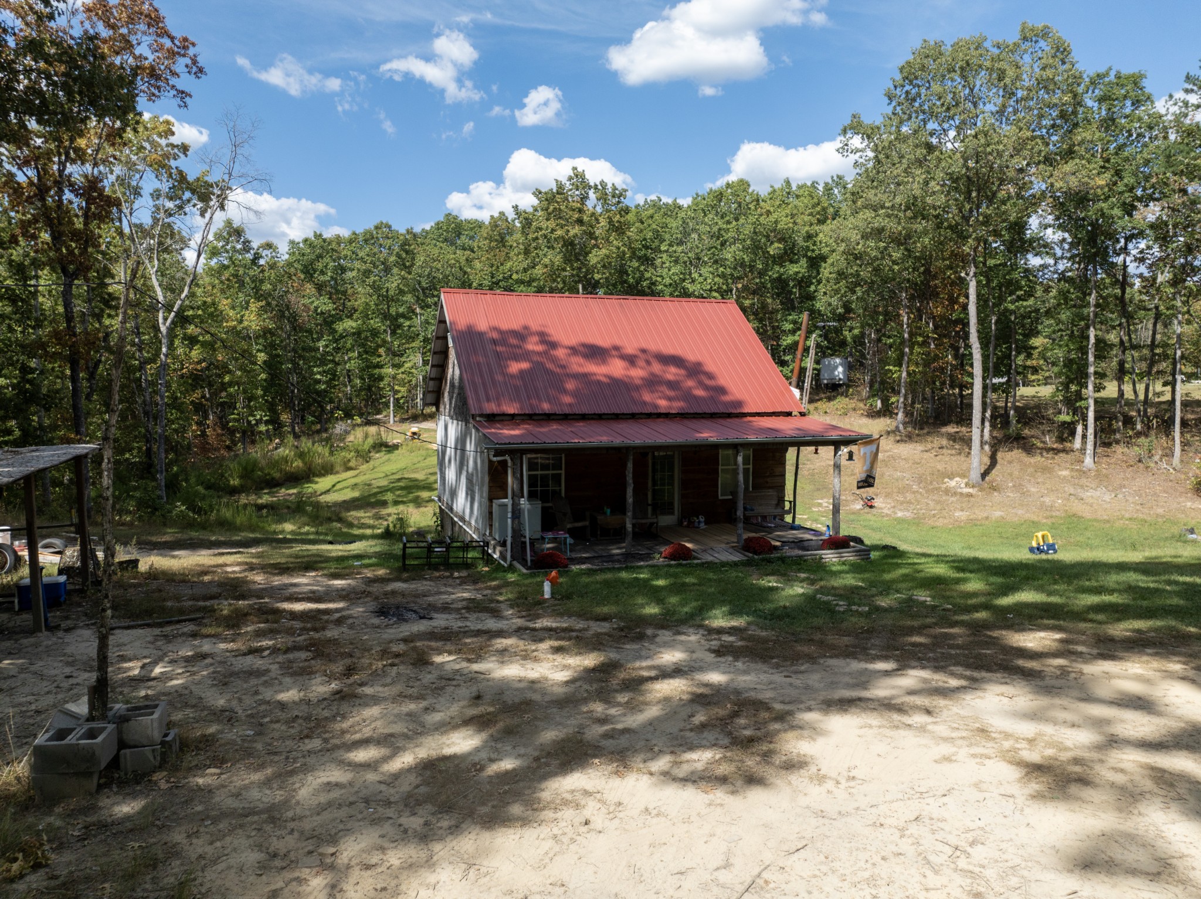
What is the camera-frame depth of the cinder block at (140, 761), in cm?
622.3
